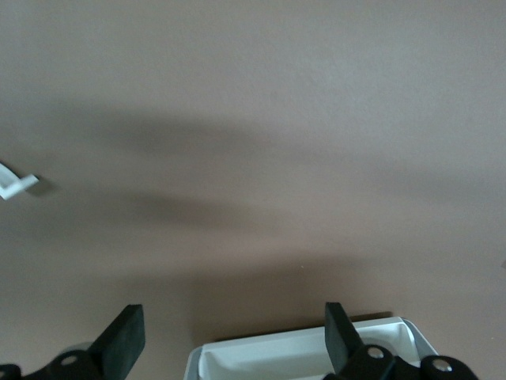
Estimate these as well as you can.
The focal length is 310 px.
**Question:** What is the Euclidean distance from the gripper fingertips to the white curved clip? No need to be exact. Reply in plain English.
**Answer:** Estimated at 0.28 m.

